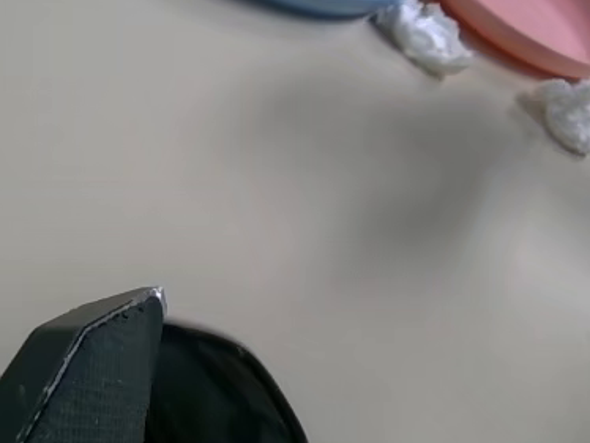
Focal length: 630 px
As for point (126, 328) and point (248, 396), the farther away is point (248, 396).
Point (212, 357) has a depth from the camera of 18 centimeters.
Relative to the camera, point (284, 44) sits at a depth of 33 centimeters.
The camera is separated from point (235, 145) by 26 centimeters.
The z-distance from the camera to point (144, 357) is 9 centimeters.
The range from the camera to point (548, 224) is 32 centimeters.
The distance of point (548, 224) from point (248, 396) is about 21 centimeters.
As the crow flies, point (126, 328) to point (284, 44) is 26 centimeters.
